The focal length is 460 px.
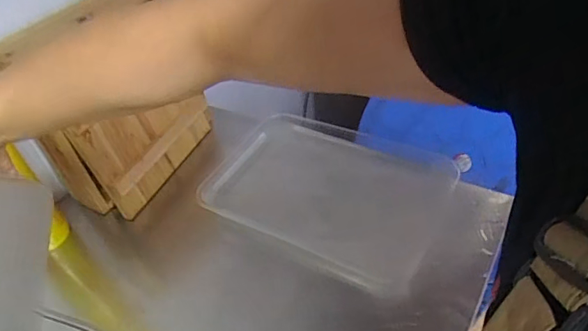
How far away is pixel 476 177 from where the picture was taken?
3.081ft

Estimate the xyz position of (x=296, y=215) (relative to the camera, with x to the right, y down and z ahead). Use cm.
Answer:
(0.5, 8.8, 80.5)

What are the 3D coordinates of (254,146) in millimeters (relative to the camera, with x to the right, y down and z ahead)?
(-82, -40, 944)

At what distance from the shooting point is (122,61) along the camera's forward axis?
1.057 ft

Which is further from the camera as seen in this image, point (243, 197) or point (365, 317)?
point (243, 197)

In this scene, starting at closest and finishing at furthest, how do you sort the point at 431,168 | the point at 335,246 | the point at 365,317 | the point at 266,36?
the point at 266,36
the point at 365,317
the point at 335,246
the point at 431,168

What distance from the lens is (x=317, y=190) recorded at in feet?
2.789

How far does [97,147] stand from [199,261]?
43.5cm

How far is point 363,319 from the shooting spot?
66.8 centimetres

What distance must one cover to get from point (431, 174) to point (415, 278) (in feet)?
0.724

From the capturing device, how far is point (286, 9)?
287mm

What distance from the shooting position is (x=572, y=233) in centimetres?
19.2

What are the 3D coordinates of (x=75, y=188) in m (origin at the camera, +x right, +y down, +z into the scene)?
(-0.416, 0.044, 0.869)

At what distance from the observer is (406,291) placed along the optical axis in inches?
27.56

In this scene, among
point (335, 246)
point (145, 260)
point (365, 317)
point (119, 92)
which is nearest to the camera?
point (119, 92)

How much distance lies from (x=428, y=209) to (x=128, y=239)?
65.1 centimetres

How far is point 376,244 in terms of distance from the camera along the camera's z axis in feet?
2.490

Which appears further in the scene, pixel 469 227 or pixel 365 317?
pixel 469 227

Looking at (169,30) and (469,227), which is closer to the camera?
(169,30)

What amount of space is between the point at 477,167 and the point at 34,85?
0.835 meters

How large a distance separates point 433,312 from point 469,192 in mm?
254

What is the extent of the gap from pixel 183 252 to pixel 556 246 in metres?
0.989

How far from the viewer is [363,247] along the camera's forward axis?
0.758 m
